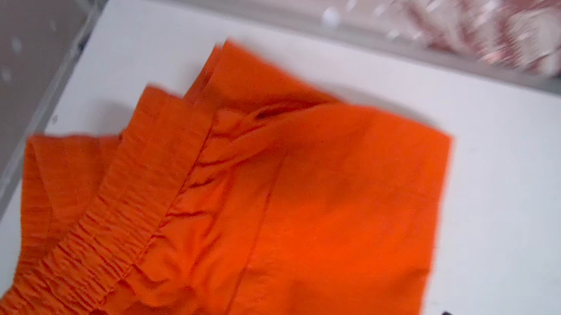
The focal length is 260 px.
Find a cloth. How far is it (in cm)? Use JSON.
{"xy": [254, 212], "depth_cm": 20.3}
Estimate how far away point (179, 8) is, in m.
0.272
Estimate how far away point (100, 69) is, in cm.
24.7
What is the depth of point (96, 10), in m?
0.305
